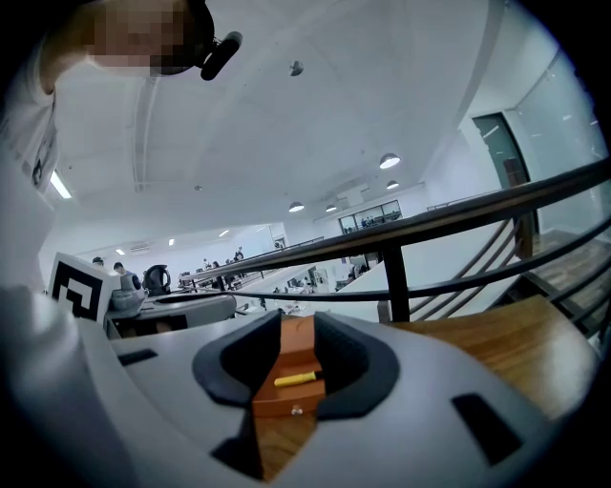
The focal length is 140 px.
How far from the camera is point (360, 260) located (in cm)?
553.0

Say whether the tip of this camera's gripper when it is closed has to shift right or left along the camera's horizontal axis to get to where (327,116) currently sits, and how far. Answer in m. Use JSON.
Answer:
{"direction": "right", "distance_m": 0.497}

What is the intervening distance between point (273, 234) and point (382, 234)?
199.22 inches

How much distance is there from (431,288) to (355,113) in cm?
332.1

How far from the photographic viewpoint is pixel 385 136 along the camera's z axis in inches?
108.42

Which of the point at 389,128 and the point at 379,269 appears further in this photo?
the point at 389,128

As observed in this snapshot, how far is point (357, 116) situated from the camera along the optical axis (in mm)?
2252

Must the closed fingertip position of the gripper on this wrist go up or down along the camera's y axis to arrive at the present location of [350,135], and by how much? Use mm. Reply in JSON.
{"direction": "up", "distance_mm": 2471}

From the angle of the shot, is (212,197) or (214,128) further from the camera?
(212,197)

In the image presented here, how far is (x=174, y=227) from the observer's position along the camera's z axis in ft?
11.54

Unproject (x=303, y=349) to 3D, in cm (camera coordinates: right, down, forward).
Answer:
(0.2, 23.8, 28.0)

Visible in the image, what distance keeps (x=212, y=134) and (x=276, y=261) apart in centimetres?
279.5

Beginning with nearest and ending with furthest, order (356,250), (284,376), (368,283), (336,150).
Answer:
1. (284,376)
2. (356,250)
3. (368,283)
4. (336,150)

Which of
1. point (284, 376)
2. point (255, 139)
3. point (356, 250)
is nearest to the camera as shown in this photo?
point (284, 376)

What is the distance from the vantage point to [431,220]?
29.1 cm

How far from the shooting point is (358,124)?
2.44 meters

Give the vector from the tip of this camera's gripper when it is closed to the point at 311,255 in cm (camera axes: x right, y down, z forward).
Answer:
(4.1, -0.6, 40.5)

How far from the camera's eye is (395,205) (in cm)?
476.5

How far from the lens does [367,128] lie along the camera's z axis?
253.4cm

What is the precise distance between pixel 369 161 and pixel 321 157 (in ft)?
5.04

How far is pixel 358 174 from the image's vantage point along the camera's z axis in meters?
4.25

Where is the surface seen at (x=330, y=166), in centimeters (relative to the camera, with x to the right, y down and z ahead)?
(79.2, -212.7, 370.4)

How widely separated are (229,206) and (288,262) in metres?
4.11

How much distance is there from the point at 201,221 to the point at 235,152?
245.4cm

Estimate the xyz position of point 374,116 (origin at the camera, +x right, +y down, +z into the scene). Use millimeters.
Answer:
(1498, -2612, 2241)

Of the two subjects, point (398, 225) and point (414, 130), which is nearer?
point (398, 225)

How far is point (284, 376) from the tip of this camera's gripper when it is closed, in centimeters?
28.4
